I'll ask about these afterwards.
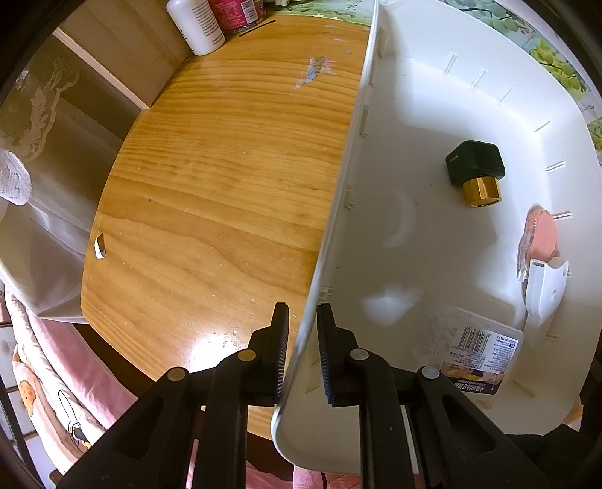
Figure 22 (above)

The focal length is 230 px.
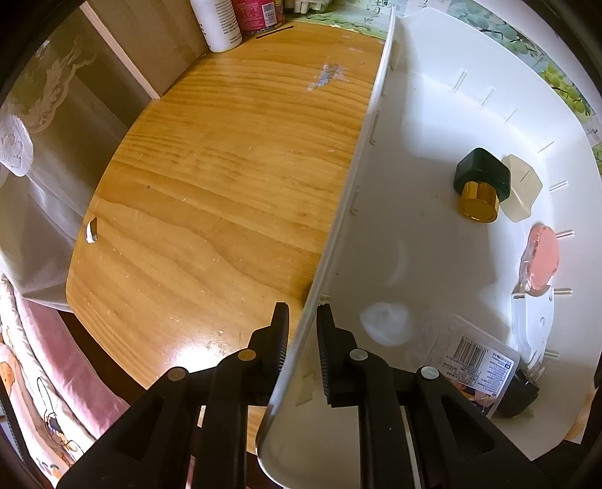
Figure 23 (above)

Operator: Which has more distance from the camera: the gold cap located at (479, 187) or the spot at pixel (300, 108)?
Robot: the spot at pixel (300, 108)
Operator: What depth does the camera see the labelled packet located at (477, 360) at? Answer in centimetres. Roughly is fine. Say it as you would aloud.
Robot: fourteen centimetres
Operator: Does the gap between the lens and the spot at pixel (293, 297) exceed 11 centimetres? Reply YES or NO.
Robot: YES
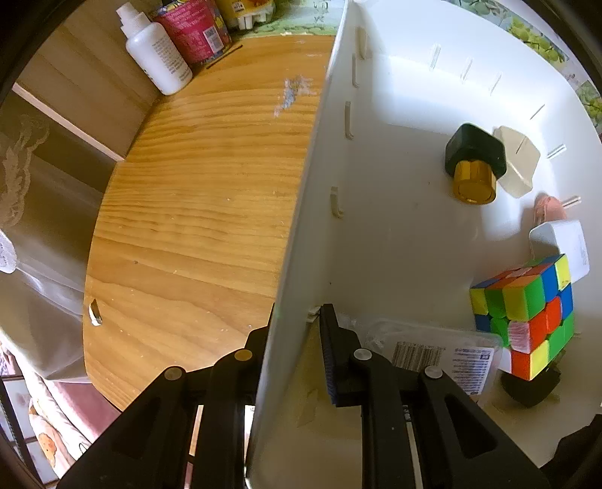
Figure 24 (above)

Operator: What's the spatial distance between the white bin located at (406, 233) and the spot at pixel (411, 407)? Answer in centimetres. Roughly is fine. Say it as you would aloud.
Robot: twelve centimetres
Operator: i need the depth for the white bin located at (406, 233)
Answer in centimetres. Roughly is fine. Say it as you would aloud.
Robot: fifteen centimetres
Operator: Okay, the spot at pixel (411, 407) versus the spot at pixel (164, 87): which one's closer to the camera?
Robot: the spot at pixel (411, 407)
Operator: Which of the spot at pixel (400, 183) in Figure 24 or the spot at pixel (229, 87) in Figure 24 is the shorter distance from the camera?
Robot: the spot at pixel (400, 183) in Figure 24
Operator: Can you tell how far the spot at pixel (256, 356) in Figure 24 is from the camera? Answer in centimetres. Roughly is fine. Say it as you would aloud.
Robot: eight centimetres
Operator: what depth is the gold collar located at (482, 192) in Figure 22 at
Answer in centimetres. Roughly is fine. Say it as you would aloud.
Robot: twelve centimetres
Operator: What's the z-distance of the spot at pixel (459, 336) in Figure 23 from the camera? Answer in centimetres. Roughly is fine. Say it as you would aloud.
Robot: fifteen centimetres
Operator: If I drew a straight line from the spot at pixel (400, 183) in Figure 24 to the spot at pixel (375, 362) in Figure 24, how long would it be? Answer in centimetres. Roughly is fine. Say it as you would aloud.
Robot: thirteen centimetres
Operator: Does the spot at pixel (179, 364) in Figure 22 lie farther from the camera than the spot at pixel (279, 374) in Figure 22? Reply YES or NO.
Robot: YES
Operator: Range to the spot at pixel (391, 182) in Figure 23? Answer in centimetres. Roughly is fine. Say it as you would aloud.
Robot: eighteen centimetres
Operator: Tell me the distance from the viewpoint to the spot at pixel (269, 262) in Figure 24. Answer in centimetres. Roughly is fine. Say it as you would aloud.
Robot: seventeen centimetres
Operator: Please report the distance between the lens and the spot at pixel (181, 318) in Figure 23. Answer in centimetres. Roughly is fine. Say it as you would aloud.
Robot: eighteen centimetres
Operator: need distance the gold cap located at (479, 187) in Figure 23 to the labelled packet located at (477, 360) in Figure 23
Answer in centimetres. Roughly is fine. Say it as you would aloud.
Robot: fifteen centimetres
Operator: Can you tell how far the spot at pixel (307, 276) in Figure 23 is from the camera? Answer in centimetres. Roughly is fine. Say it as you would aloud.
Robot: eighteen centimetres
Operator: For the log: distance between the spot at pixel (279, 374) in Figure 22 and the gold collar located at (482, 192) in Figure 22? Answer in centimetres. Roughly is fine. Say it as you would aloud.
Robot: sixteen centimetres
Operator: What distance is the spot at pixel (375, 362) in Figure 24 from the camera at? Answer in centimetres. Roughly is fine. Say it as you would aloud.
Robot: eight centimetres
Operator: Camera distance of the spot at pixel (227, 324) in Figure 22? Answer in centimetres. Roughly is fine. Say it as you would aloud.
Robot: seventeen centimetres
